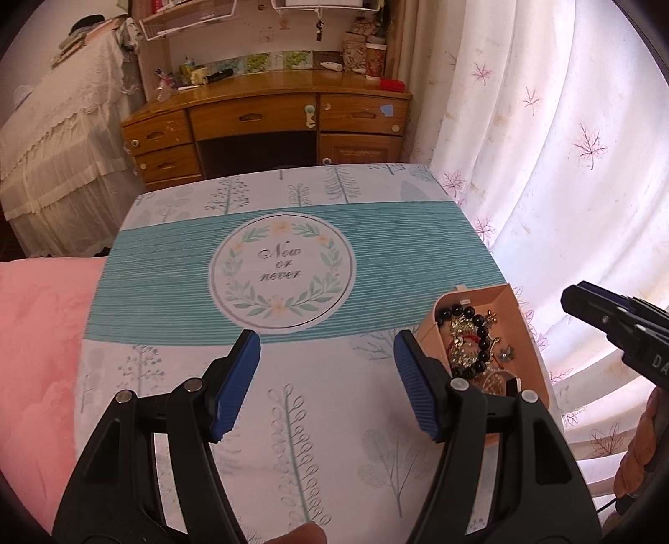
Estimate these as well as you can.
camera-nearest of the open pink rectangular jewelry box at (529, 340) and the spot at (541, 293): the open pink rectangular jewelry box at (529, 340)
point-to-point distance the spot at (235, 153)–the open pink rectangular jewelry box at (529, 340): 1081mm
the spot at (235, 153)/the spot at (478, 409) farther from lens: the spot at (235, 153)
